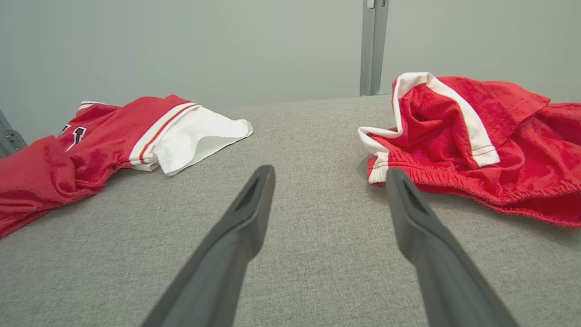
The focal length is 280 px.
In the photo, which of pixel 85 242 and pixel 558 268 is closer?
pixel 558 268

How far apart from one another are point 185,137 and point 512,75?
92.5 cm

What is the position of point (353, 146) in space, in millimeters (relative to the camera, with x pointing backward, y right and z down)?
(-308, 72, -20)

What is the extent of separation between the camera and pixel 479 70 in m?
0.74

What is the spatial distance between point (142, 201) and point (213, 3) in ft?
1.72

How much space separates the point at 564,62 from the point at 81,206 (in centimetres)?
119.3

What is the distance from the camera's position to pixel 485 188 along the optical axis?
0.22 m

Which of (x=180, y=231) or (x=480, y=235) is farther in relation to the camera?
(x=180, y=231)

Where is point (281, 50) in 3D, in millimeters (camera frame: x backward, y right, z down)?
(-682, -22, -279)

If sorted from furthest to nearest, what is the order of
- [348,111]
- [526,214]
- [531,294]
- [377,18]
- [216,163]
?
[377,18] > [348,111] > [216,163] > [526,214] > [531,294]

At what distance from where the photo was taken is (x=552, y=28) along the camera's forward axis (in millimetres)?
684

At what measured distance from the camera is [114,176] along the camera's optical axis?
12.04 inches

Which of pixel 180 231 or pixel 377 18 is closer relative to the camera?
pixel 180 231

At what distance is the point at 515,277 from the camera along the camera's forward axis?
174 mm

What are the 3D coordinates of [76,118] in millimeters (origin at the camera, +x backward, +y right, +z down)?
(-336, -246, -52)

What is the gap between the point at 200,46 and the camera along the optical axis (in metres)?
0.67

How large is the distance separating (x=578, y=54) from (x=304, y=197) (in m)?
1.06

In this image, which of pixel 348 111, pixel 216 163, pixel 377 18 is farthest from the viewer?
pixel 377 18

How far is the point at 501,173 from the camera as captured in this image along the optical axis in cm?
21.7

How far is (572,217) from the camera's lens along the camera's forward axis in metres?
0.19

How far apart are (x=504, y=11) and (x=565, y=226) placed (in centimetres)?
72.9

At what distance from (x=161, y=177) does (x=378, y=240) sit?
0.22m

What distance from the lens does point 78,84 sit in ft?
2.31
